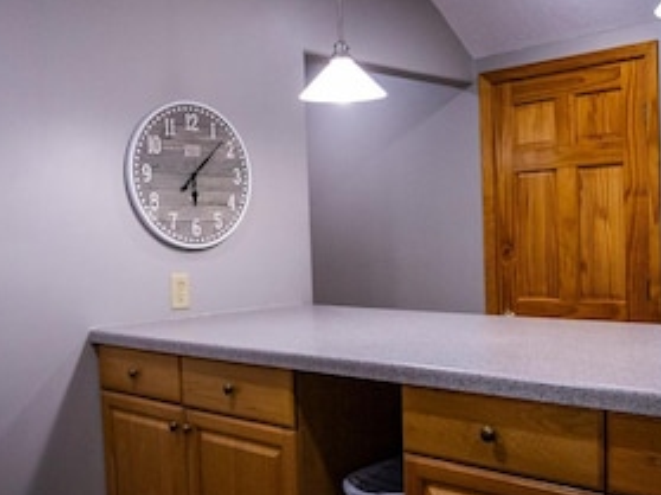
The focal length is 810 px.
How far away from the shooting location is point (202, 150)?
290cm

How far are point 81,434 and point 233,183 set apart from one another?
3.34 ft

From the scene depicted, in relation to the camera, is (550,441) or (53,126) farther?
(53,126)

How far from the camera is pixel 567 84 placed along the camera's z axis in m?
3.59

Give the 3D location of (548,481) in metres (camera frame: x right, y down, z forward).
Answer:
(0.41, 0.44, 1.52)

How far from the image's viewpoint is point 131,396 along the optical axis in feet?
8.28

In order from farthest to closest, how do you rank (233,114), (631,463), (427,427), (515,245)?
(515,245) → (233,114) → (427,427) → (631,463)

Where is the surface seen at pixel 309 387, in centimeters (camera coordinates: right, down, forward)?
(-5, 36, 205)

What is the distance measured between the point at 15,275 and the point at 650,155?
245 cm

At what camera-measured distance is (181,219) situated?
2830 mm

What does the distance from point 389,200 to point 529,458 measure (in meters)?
2.78

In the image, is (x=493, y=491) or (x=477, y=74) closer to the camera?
(x=493, y=491)

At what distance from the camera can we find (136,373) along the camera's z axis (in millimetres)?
2485

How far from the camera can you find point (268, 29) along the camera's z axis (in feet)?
10.2

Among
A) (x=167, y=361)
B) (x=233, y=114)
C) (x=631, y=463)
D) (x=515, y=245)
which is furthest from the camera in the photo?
(x=515, y=245)

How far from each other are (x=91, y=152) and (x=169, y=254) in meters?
0.44

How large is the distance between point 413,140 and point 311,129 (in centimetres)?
61

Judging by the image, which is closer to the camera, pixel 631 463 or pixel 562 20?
pixel 631 463

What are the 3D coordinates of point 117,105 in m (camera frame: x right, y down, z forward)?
(-0.70, -0.46, 2.68)

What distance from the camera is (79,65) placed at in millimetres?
2594

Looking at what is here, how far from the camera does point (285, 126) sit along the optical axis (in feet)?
10.4

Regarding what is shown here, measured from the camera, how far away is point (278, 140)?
3.13 m

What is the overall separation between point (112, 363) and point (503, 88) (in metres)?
2.26
